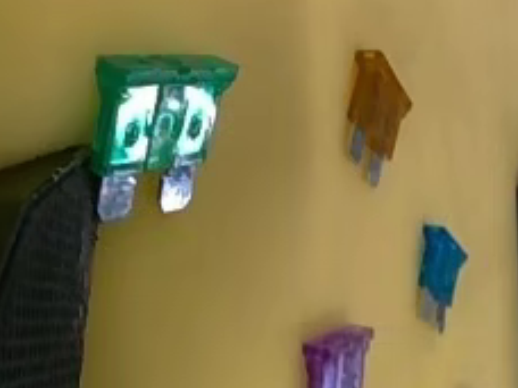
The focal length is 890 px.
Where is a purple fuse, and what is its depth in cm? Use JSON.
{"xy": [332, 355], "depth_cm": 13.6}
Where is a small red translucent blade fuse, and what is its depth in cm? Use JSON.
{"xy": [378, 110], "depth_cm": 16.3}
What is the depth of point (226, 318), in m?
0.12
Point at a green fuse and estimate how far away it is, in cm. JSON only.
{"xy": [155, 98], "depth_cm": 9.8}
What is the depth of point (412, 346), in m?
0.18
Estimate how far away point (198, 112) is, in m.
0.10
